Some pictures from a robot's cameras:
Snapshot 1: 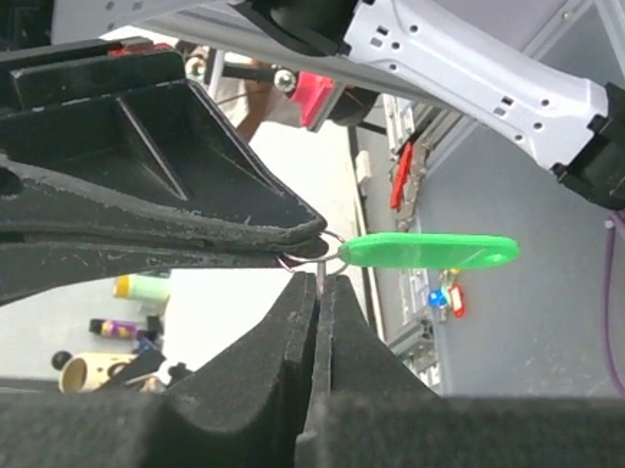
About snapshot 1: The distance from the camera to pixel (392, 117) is 45.1 inches.
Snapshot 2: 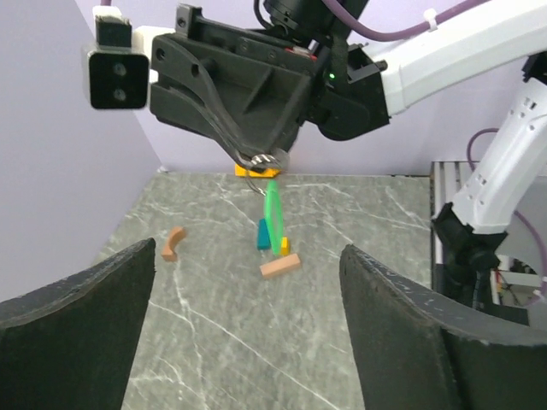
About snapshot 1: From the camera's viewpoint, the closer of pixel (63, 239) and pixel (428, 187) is pixel (63, 239).
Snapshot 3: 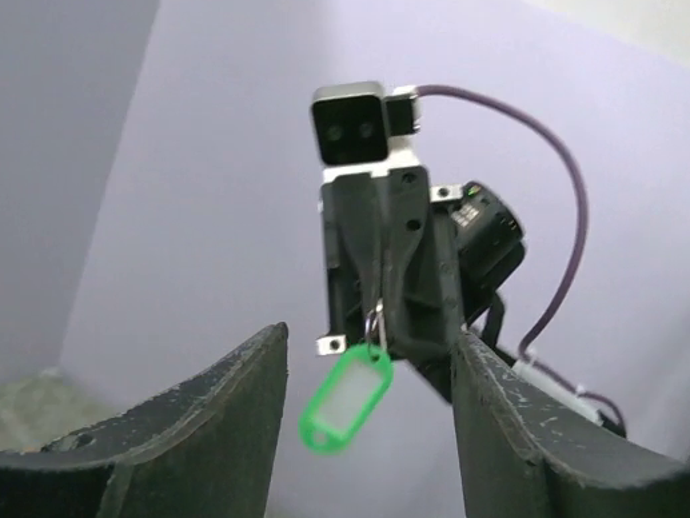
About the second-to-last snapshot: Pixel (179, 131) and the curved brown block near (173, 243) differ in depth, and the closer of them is the curved brown block near (173, 243).
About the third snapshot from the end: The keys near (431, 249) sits 6.2 inches from the camera.
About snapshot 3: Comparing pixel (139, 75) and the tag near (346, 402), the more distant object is pixel (139, 75).
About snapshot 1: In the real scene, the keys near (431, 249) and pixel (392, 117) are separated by 40.2 inches, point to point.
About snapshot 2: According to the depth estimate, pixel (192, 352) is 24.4 inches from the camera.
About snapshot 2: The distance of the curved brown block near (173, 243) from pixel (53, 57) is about 17.4 inches.
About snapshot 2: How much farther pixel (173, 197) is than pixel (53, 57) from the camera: 8.5 inches.
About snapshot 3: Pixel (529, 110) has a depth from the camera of 32.0 inches.
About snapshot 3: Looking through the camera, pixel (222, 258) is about 38.5 inches away.
